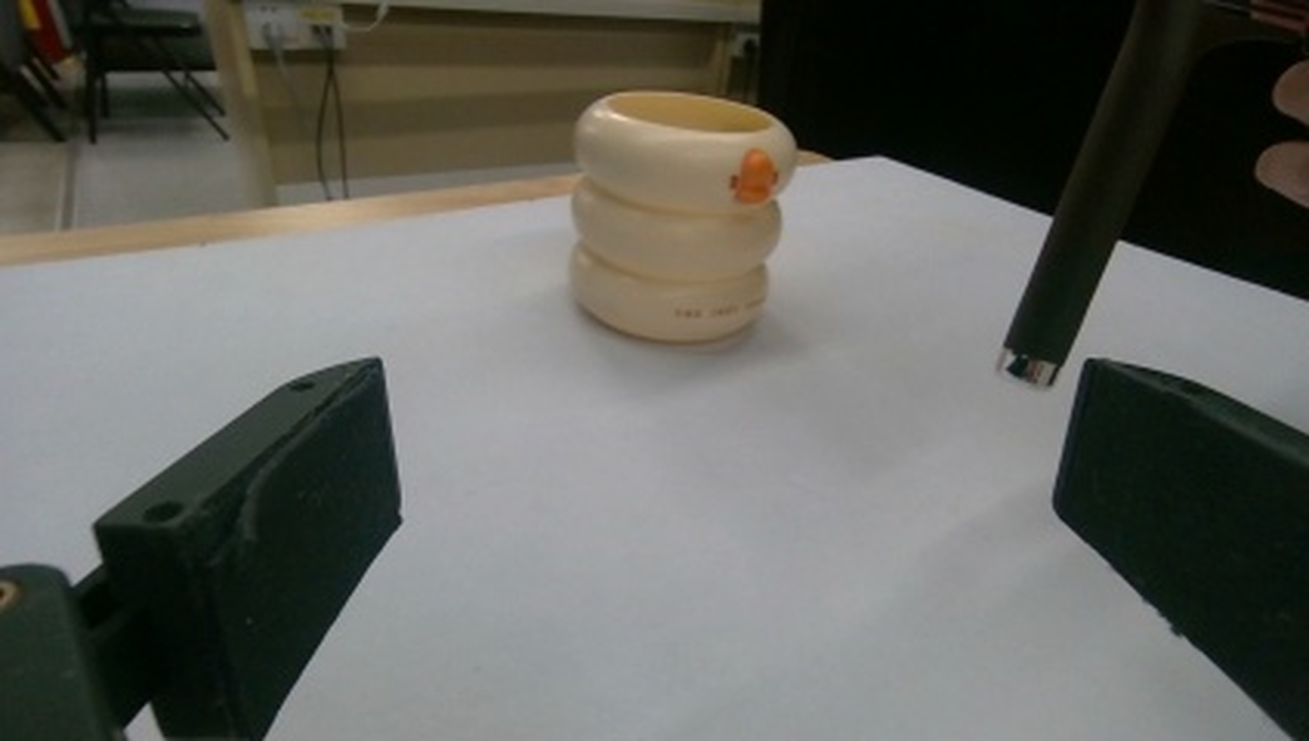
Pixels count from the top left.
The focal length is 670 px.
(1) Could you tell me whether the cream ribbed holder seen at [683, 155] would fit into a gap 4 cm wide? Format: JSON
Solution: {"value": false}
(2) How far is the cream ribbed holder seen at [683, 155] from me, looking through this camera? (in cm) Format: JSON
Solution: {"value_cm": 27.2}
